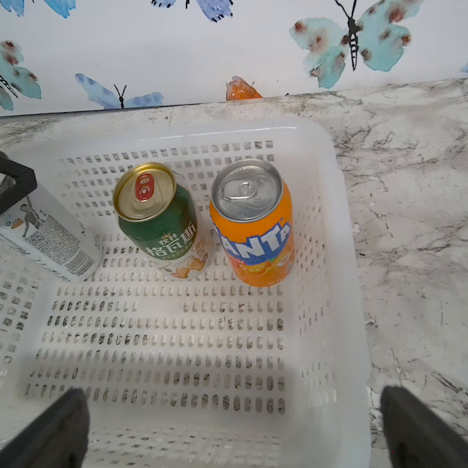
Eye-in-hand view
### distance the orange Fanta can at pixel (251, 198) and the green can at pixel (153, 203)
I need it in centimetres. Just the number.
7.6

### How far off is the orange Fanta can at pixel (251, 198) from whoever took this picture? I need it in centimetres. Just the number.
23.1

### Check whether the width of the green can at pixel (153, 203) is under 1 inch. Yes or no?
No

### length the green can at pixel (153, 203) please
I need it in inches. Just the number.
4.3

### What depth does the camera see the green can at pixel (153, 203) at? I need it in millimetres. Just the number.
247

